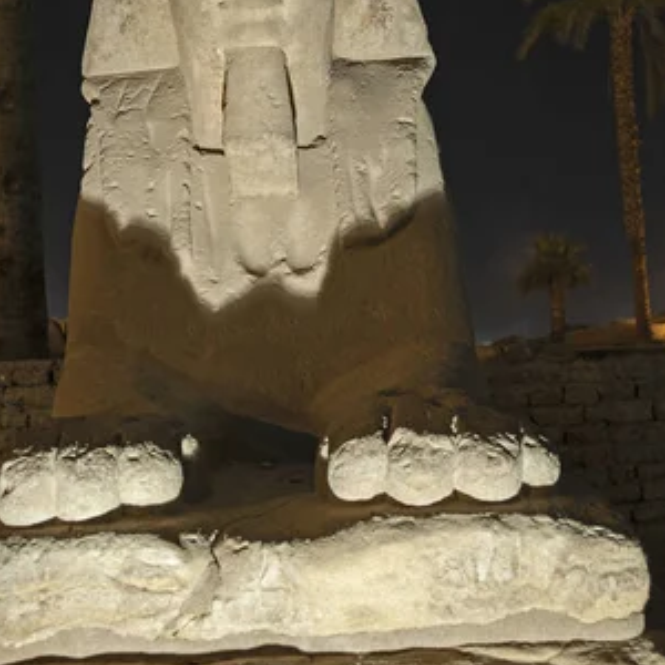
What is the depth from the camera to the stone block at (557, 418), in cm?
530.5
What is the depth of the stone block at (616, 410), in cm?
529.3
